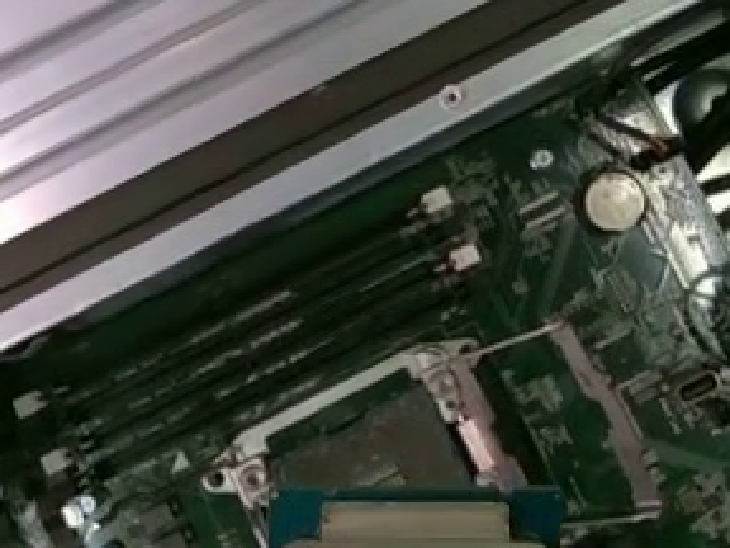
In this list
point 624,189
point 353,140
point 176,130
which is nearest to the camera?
point 353,140

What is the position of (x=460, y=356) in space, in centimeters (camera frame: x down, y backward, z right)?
(2.7, -33.2, 3.1)

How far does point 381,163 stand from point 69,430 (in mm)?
177

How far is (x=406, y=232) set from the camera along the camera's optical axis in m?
0.337

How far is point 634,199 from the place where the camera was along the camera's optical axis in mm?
335

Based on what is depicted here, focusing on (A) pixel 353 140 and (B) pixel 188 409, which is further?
(B) pixel 188 409

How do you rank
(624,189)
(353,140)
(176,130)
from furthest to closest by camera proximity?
(176,130) → (624,189) → (353,140)

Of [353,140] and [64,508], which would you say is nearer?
[353,140]

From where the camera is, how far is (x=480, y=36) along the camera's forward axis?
0.191 meters

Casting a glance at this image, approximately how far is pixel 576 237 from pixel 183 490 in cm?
15.7

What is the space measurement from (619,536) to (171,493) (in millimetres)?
150

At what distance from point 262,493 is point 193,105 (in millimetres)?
140

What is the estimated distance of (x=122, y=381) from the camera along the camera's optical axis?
33.8cm

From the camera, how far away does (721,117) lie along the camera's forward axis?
35.0 cm

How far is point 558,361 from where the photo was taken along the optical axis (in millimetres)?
340

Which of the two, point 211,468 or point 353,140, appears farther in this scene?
point 211,468

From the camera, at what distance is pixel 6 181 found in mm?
365

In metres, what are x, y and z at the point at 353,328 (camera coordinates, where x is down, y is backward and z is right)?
(0.018, -0.339, -0.004)

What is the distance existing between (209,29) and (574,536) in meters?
0.219

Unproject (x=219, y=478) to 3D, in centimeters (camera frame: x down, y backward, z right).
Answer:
(6.8, -33.9, -4.9)

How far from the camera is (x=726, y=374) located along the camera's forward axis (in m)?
0.333

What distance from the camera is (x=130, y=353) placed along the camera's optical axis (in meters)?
0.339

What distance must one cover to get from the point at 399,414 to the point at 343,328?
3.4 centimetres
